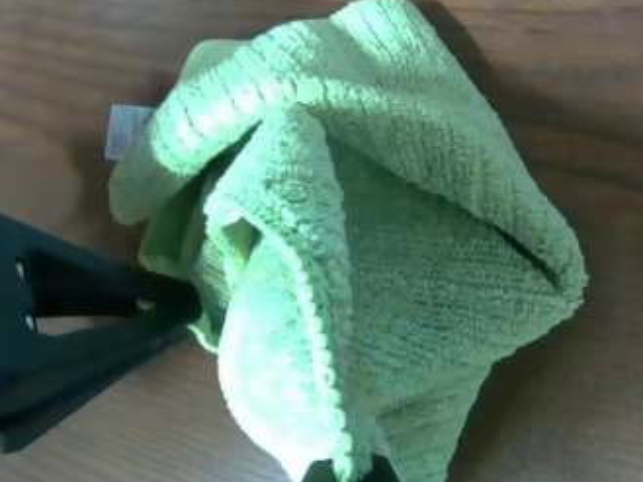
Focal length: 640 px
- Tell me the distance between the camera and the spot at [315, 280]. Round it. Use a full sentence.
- From the lens, the spot at [315, 280] is about 11 centimeters away.
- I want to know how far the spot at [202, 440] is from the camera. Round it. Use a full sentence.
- The range from the camera to the spot at [202, 440] is 25 centimeters.
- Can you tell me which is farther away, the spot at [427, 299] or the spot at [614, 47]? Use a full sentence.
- Comparing how far the spot at [427, 299] and the spot at [614, 47] are from the camera, the farther is the spot at [614, 47].
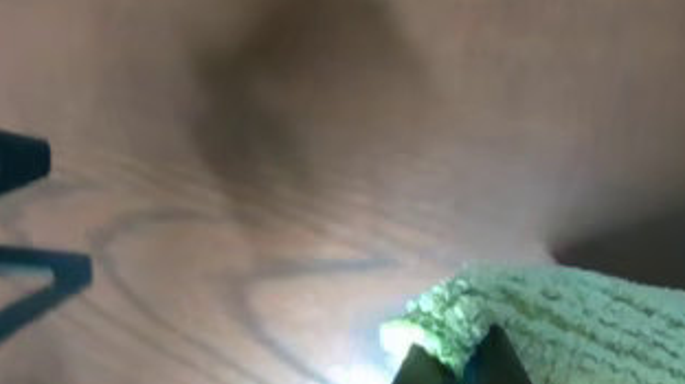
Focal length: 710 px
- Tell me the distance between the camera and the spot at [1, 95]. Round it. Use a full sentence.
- From the lens, the spot at [1, 95] is about 56 centimeters away.
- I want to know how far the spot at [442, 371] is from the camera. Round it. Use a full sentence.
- The range from the camera to the spot at [442, 371] is 8 centimeters.
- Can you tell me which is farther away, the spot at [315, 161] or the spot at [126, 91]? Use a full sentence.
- Comparing how far the spot at [315, 161] and the spot at [126, 91] are from the camera, the farther is the spot at [126, 91].
